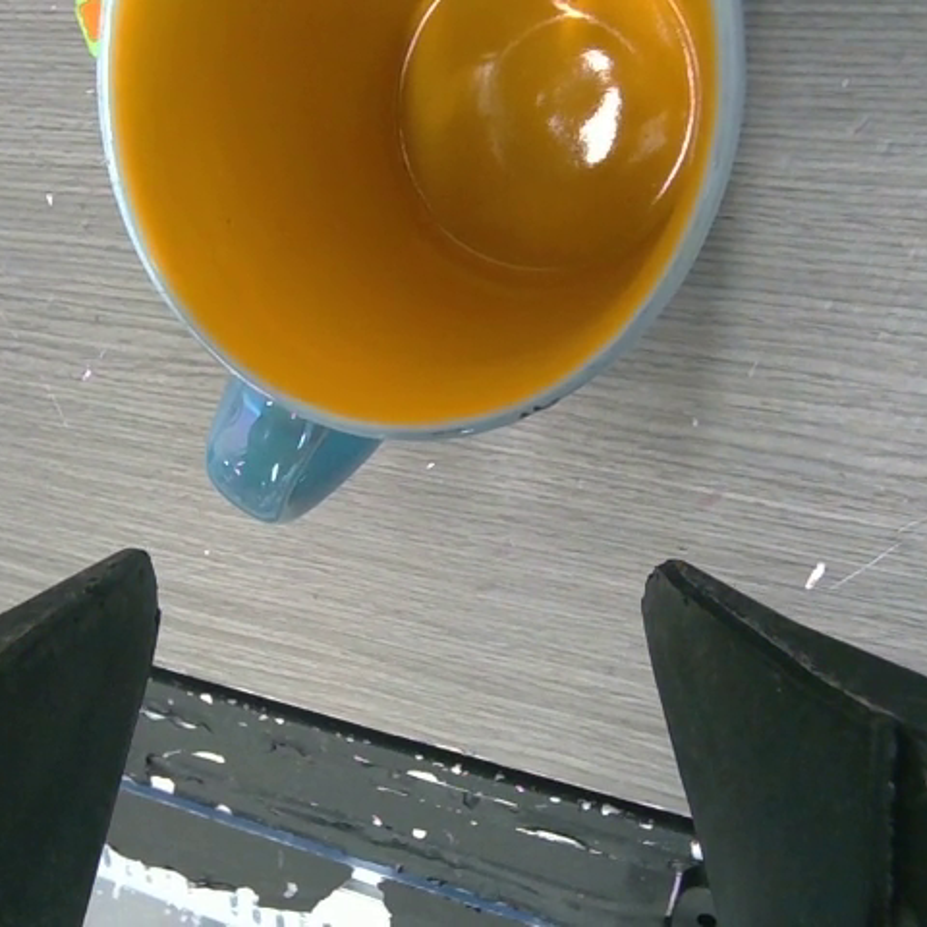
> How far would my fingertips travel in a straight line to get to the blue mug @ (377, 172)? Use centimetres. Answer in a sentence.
The gap is 9.6 cm.
